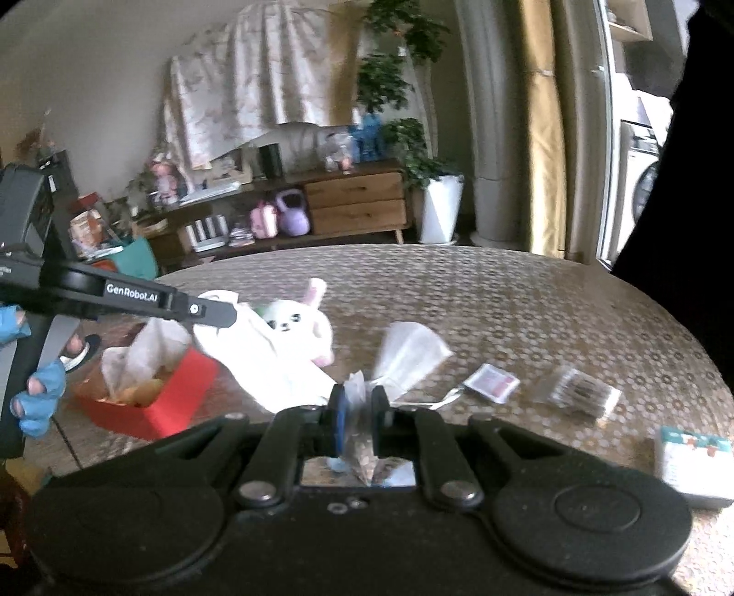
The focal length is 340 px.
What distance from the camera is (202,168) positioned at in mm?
1826

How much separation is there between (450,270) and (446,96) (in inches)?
56.51

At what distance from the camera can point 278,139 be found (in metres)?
1.85

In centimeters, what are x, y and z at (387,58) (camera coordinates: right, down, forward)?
(13.8, -129.4, 138.2)

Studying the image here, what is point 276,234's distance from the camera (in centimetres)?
189.6

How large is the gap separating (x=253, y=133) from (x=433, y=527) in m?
2.10

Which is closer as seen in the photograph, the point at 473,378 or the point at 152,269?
the point at 473,378

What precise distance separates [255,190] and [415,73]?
3.573 ft

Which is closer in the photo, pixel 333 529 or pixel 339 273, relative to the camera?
pixel 333 529

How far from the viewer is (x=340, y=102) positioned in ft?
5.33

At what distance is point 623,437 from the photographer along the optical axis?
0.27 m

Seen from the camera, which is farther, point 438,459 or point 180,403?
point 180,403

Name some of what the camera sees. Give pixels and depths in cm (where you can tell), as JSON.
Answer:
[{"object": "clear plastic bag", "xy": [363, 455]}, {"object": "tissue pack", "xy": [693, 465]}, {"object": "box", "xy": [169, 395], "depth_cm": 35.7}, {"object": "cloth", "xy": [271, 367]}, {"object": "rabbit", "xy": [302, 321], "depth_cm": 41.5}, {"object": "small pink sachet", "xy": [490, 383], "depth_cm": 36.8}]

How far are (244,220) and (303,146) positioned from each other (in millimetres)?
577

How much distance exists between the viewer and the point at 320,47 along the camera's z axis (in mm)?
1470

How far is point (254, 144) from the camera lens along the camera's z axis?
1.84 m

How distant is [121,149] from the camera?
181.0 centimetres

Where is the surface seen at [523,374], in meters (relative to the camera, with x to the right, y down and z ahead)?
(0.199, 0.075, 0.380)
